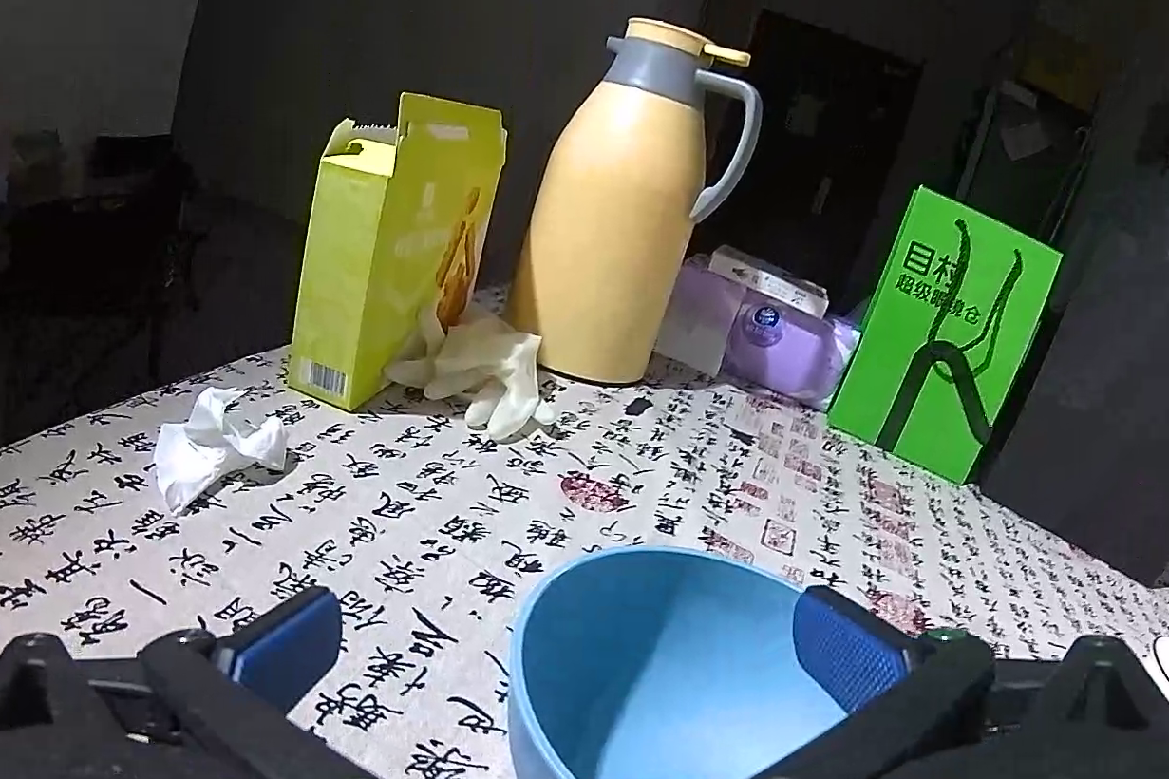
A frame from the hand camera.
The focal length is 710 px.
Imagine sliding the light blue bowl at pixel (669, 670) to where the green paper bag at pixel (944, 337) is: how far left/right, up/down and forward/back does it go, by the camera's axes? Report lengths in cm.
right by 35.1 centimeters, then up by 18.9 centimeters, then forward by 38.5 centimeters

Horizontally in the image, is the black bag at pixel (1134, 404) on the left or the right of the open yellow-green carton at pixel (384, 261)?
right

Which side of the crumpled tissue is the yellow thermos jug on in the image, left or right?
right

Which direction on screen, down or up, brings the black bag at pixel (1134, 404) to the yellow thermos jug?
up

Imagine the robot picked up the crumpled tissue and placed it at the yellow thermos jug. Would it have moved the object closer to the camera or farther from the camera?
farther

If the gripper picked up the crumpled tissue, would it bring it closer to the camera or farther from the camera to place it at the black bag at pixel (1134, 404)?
farther

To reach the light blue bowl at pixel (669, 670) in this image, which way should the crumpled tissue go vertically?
down

